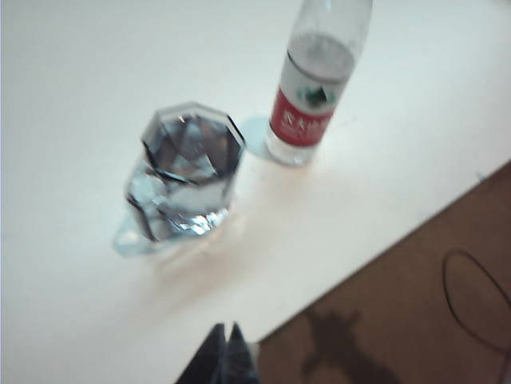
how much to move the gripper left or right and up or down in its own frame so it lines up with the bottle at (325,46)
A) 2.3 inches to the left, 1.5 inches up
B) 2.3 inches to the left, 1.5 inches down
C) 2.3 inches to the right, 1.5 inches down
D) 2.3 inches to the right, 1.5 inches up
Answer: D) 2.3 inches to the right, 1.5 inches up
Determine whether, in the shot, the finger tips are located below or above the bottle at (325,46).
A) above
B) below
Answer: B) below
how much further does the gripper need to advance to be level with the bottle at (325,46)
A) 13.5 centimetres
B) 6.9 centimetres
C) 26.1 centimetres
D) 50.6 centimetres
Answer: C) 26.1 centimetres
